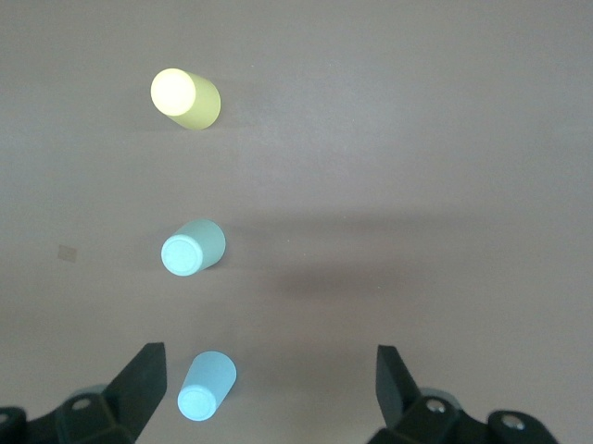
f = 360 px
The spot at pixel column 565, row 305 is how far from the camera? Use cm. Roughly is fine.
54 centimetres
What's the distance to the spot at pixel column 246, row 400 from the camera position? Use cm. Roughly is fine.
59 centimetres
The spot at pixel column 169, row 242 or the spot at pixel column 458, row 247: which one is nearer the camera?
the spot at pixel column 169, row 242
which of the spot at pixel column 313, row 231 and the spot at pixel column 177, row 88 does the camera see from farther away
the spot at pixel column 313, row 231
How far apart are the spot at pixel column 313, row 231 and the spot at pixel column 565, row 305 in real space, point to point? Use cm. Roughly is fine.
40 centimetres
